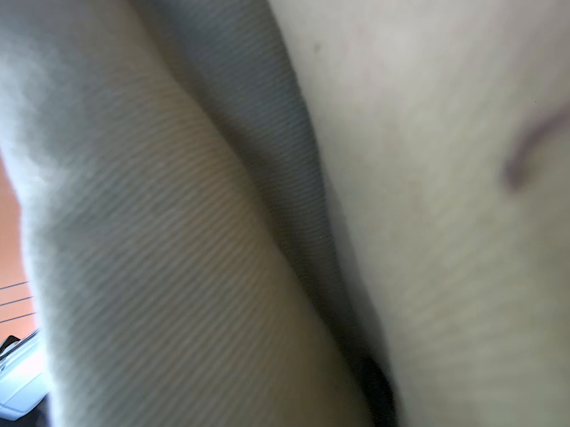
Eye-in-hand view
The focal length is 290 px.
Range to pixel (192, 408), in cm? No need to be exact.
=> I'd estimate 5 cm.
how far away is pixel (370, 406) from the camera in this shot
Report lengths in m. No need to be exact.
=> The depth is 0.08 m.
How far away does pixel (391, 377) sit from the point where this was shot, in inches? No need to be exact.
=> 3 in.
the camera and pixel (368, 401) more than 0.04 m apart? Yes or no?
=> yes
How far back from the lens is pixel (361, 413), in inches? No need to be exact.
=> Roughly 3 in from the viewpoint.
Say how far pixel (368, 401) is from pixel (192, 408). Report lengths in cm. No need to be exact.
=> Estimated: 5 cm.
